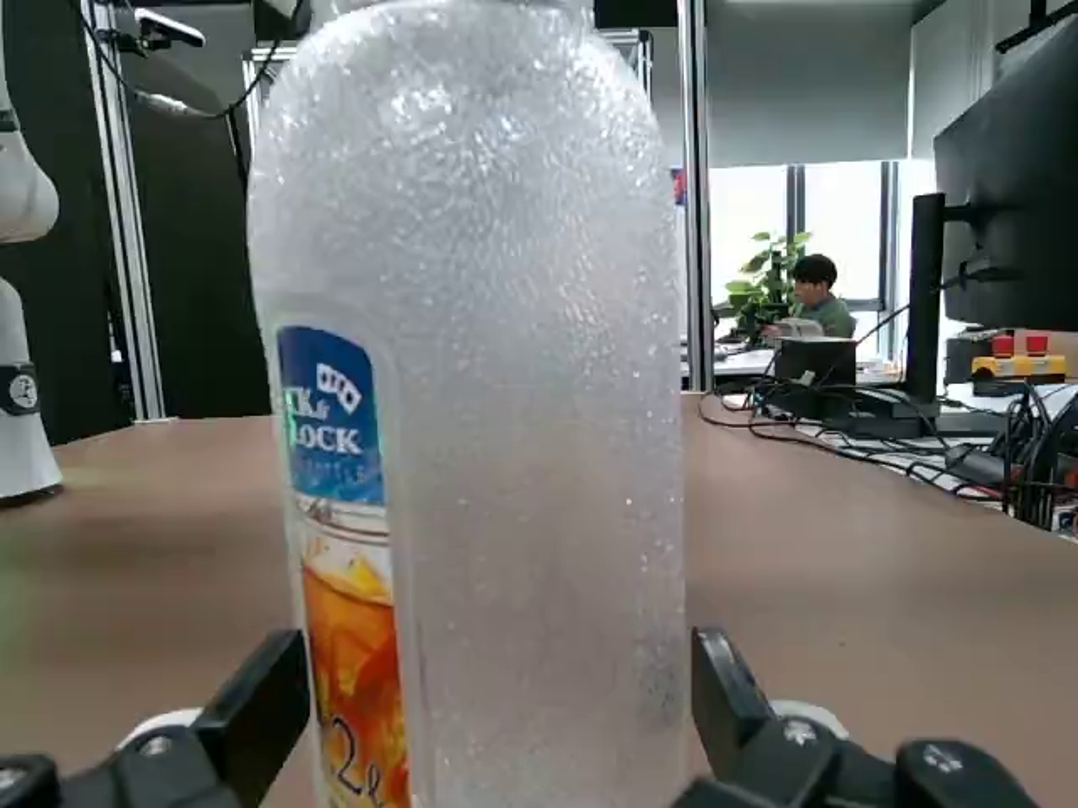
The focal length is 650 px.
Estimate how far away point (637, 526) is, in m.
0.125
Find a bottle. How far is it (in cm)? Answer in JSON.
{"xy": [462, 226], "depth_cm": 10.6}
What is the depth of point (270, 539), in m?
0.556
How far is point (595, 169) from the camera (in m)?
0.112
